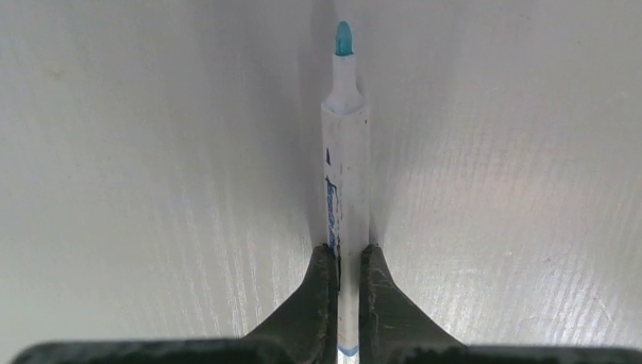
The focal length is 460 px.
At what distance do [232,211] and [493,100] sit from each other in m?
0.076

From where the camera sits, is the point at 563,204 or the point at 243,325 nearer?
the point at 563,204

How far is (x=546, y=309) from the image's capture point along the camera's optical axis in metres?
0.146

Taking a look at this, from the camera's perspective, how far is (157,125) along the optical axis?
118 millimetres

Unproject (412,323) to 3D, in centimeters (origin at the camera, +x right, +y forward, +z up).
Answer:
(1.7, 8.2, -2.6)

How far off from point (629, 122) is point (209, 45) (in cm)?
10.4

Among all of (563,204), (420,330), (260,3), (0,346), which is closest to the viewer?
(420,330)

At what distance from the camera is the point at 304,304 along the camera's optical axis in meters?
0.094

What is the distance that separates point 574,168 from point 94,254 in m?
0.141

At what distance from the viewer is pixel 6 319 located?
0.531ft

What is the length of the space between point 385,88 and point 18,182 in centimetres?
10.2

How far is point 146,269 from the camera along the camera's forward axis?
0.477 ft

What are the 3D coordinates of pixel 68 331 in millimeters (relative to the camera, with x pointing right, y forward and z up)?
(-88, 164, -52)

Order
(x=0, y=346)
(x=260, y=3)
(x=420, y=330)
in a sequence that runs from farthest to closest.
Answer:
(x=0, y=346), (x=260, y=3), (x=420, y=330)

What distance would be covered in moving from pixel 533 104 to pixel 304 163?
2.33 inches

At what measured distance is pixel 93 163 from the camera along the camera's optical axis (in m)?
0.125

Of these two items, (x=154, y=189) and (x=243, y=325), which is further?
(x=243, y=325)

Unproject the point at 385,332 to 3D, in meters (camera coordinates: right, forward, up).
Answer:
(0.011, 0.078, -0.026)

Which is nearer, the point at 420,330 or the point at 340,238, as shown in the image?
the point at 420,330

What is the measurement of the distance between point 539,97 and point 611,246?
0.058 m

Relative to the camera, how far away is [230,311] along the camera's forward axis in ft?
0.505

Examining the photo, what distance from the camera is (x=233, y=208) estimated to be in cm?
13.1

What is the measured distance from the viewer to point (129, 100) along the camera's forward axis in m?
0.115
